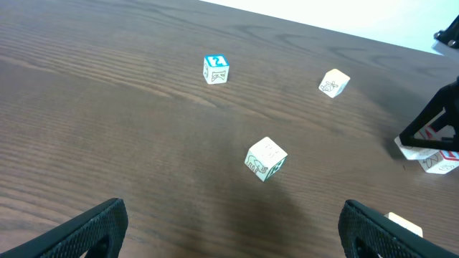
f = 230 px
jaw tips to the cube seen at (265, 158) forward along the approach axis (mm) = 127
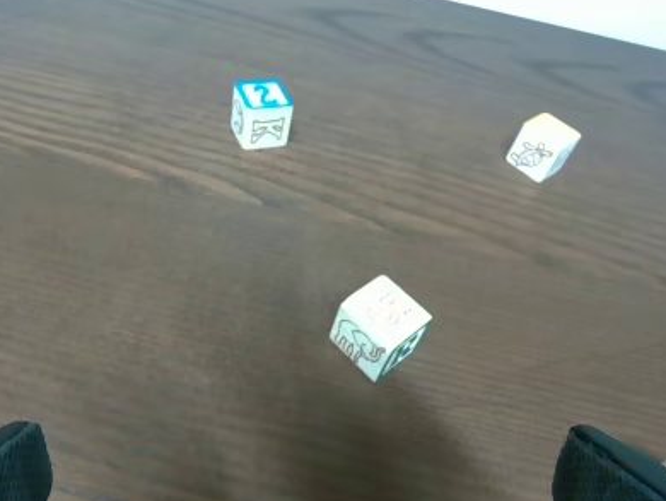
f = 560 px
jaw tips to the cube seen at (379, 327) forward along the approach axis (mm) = 127
